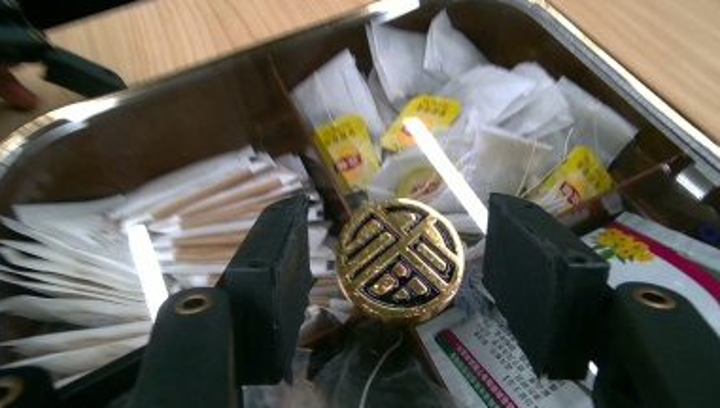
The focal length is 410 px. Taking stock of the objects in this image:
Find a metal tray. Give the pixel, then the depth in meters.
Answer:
(569, 42), 0.179 meters

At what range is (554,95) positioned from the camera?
168 millimetres

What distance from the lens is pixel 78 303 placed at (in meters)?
0.135

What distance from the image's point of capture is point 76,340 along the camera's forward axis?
0.128 m

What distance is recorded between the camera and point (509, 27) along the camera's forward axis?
201 mm

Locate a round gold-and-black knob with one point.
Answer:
(399, 259)

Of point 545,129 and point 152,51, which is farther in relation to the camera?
point 152,51

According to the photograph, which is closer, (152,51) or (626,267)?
(626,267)

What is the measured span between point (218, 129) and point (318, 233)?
85 millimetres

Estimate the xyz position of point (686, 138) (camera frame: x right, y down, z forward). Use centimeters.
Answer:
(12.0, -2.4, 14.7)

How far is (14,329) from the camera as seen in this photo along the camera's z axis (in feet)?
0.439

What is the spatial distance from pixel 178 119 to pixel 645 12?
1.008 feet

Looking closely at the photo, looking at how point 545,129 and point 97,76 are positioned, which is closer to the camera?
point 545,129

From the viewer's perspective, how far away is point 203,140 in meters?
0.200

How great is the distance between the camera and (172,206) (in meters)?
0.168

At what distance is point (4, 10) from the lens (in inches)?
8.51

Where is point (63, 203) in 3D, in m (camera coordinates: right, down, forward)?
(-0.130, 0.000, 0.179)

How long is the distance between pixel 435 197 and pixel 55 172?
0.159m

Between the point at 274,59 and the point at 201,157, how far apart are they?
2.44 inches
